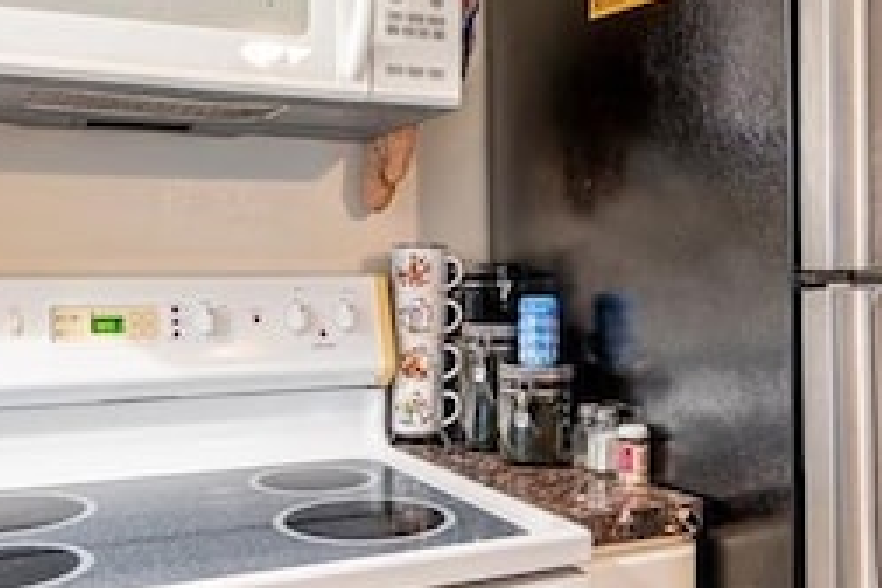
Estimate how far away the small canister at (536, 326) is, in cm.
167.6
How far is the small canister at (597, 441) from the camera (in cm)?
159.2
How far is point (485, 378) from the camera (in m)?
1.75
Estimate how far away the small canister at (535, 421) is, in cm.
162.6
